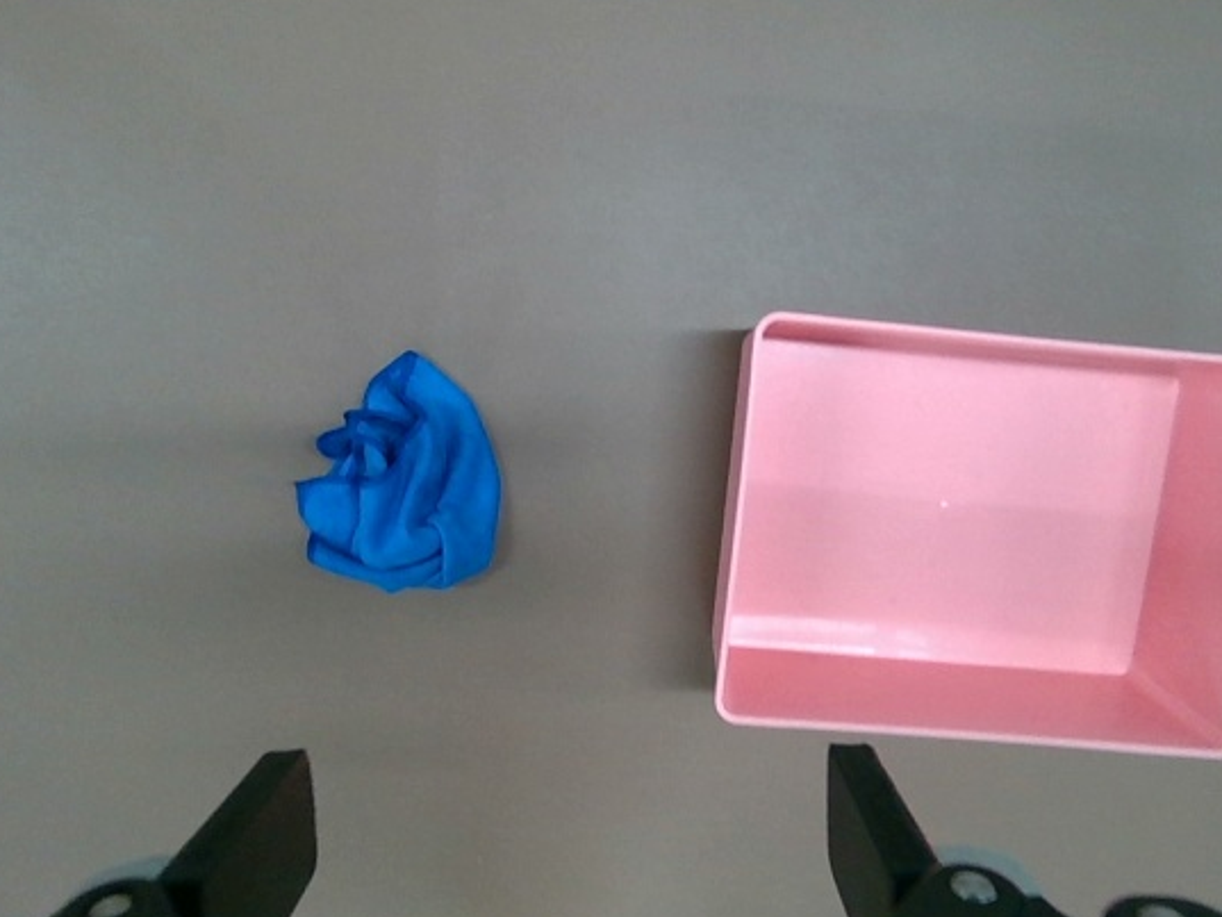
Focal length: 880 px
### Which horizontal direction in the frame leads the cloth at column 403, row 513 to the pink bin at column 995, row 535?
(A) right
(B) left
A

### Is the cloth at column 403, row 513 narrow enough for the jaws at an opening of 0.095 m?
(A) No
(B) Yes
A

